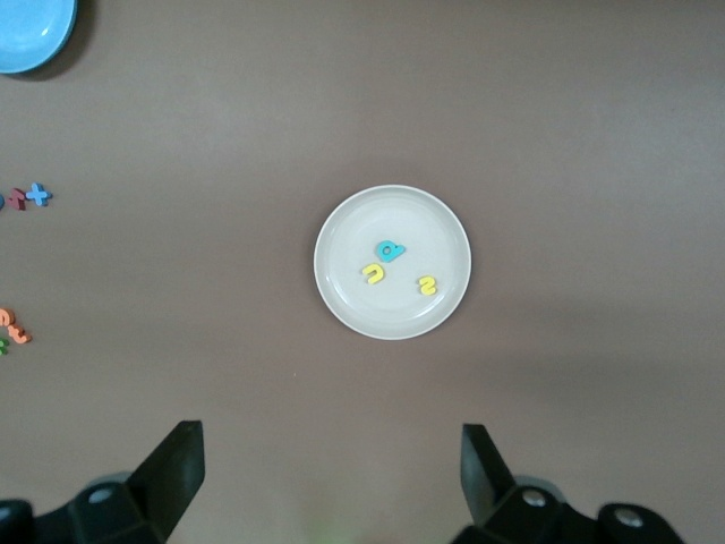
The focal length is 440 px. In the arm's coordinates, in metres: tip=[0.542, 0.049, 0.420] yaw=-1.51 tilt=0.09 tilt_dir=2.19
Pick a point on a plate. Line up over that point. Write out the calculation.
Plate: pixel (393, 229)
Spot straight below the gripper: (379, 267)
Gap right in the image ≈ 0.019 m
Gap up in the image ≈ 0.048 m
Image right, in the arm's axes = (cos(yaw), sin(yaw)) = (cos(-1.51), sin(-1.51)) = (0.061, -0.998)
Image up, in the arm's axes = (-sin(yaw), cos(yaw)) = (0.998, 0.061)
Move = gap right × image right + gap up × image up = 0.019 × (0.061, -0.998) + 0.048 × (0.998, 0.061) = (0.049, -0.016) m
New position = tip + move = (0.542, 0.049) + (0.049, -0.016) = (0.591, 0.033) m
Length of the move = √(0.049² + (-0.016)²) = 0.052 m
Lined up to begin with (within 0.02 m)? 0.052 ≥ 0.02, so no
